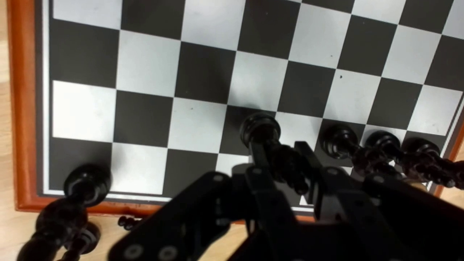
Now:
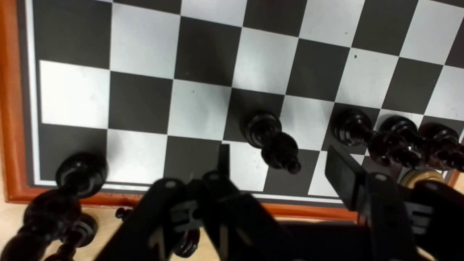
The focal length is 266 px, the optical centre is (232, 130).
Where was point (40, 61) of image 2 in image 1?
[54, 81]
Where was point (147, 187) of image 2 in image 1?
[148, 197]
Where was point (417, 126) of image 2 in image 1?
[401, 140]
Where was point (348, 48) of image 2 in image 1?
[333, 69]
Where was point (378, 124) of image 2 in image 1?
[364, 139]
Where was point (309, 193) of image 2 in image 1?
[300, 203]
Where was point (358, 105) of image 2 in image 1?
[345, 121]
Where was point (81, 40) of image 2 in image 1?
[90, 62]
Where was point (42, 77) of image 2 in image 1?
[55, 95]
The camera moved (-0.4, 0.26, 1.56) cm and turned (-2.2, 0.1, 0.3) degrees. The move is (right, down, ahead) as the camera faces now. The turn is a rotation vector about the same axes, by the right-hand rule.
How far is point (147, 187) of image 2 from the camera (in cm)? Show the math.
Match in image 1: (148, 197)
Lens distortion: small
With the camera's turn undone = (148, 197) rotated by (2.2, -0.1, -0.3) degrees = (149, 187)
Shift in x = 149 - 147 = 2 px, too small to triangulate
Depth ≈ 20.1 cm
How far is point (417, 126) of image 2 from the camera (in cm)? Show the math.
Match in image 1: (401, 140)
Lens distortion: small
With the camera's turn undone = (401, 140) rotated by (2.2, -0.1, -0.3) degrees = (400, 129)
Shift in x = 400 - 417 = -17 px
Pixels from centre = 400 - 232 = 168 px
Depth = (focal length * move right - pixels from centre * move ahead) / shift = (266 * (-0.4) - 168 * 1.56) / (-17) = (-106.4 - 262.08) / (-17) = -368.48 / (-17) = 21.7 cm
